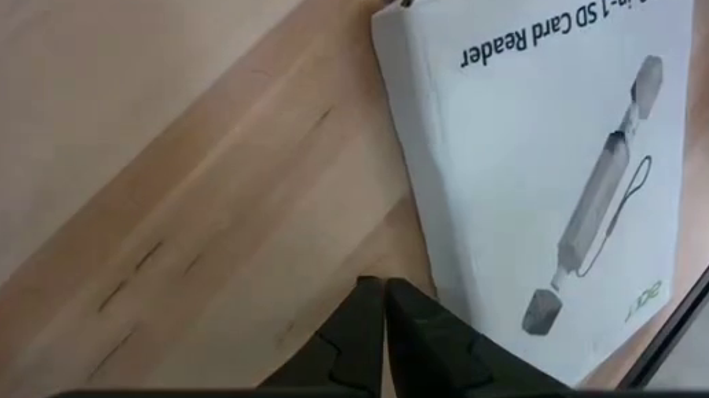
Input: Estimate the distance from the camera to the white card-reader packet at column 546, row 161. (Unit: inches) Answer in JSON.
Output: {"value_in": 4.1}
Input: what depth is point column 47, row 346 at
(Unit: inches) Answer in JSON.
Output: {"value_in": 2.8}
Input: quick check: point column 480, row 177 or point column 583, row 357 closer to cam? Answer in JSON.
Output: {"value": "point column 480, row 177"}
Input: Distance from point column 250, row 196 to the white card-reader packet at column 546, row 161? (Unit: inches) Answer in JSON.
Output: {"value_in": 2.7}
Input: what depth is point column 441, row 247 at
(Unit: inches) Answer in JSON.
Output: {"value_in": 4.0}
